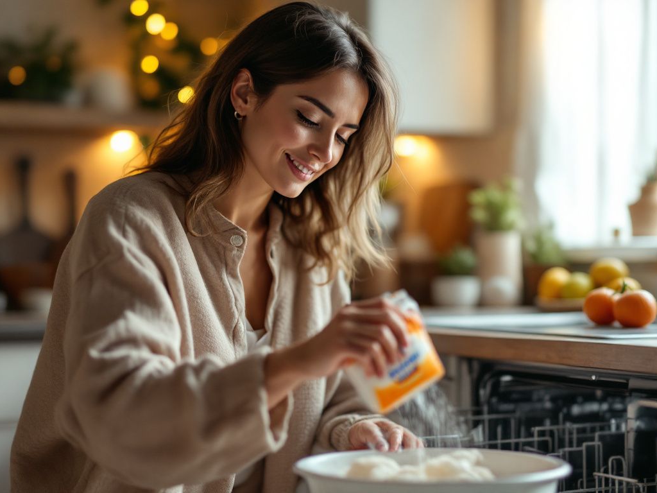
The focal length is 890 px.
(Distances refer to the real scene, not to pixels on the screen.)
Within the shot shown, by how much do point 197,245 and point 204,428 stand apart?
1.55 feet

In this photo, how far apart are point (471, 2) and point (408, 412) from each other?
1.80 m

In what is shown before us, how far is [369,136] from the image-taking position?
147 cm

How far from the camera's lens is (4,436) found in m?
2.31

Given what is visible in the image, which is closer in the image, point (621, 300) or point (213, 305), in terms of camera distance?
point (213, 305)

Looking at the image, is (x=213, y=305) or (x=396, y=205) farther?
(x=396, y=205)

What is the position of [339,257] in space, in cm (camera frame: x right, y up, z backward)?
(2, -2, -155)

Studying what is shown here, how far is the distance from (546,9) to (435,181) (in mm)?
721

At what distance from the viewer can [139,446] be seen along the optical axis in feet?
2.93

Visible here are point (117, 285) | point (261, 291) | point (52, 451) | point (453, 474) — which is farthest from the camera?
point (261, 291)

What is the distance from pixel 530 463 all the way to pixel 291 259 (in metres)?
0.71

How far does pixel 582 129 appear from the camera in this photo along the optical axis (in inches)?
112

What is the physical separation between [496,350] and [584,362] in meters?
0.25

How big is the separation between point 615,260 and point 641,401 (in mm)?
1358

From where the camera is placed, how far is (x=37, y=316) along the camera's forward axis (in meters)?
2.78

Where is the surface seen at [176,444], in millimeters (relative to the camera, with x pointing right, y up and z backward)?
(-152, -197, -881)

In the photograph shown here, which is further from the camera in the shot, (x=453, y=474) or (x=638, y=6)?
(x=638, y=6)

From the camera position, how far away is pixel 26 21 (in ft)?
10.5

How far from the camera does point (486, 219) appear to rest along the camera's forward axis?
2.87 meters

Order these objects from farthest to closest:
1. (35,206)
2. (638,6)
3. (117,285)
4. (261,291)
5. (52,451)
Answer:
1. (35,206)
2. (638,6)
3. (261,291)
4. (52,451)
5. (117,285)

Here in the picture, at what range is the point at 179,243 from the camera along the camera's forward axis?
1.23 metres

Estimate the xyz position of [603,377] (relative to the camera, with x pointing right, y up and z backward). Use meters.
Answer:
(0.41, -0.20, -1.34)

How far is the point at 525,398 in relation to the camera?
1.64 m
